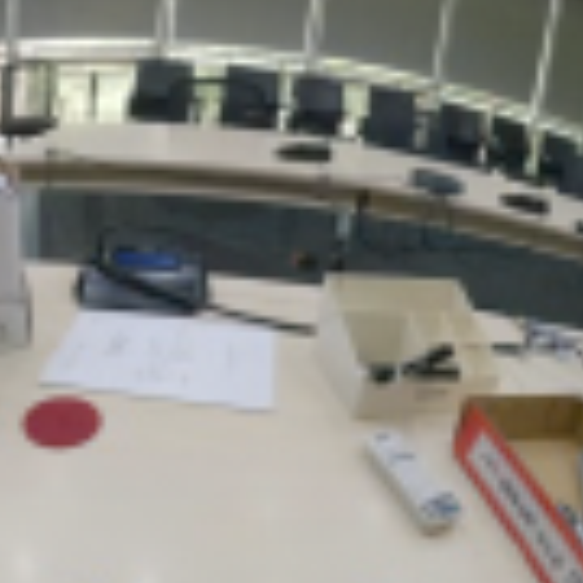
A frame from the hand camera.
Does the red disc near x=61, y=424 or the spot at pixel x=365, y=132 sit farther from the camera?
the spot at pixel x=365, y=132
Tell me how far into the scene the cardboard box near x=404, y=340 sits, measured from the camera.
about 0.8 metres
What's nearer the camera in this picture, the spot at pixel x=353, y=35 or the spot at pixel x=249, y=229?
the spot at pixel x=249, y=229
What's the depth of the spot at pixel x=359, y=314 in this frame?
about 0.7 metres
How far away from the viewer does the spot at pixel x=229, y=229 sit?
about 2.2 metres
